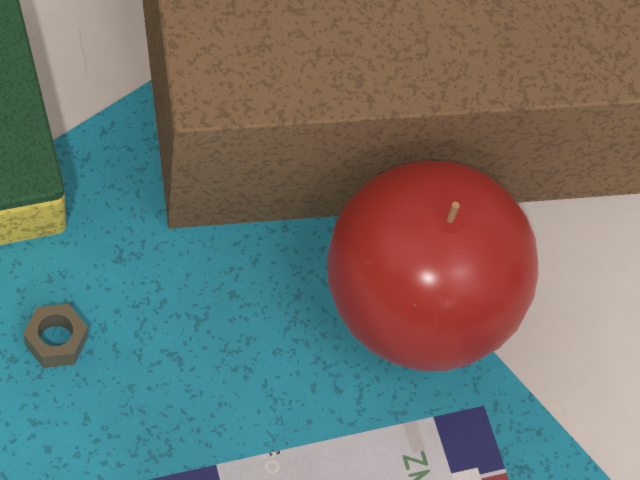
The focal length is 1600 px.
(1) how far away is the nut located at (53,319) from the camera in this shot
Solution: It's about 56.6 centimetres away.
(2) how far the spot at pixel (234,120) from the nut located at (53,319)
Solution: It comes to 9.9 centimetres.
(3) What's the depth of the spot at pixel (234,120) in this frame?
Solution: Estimated at 53.7 centimetres.
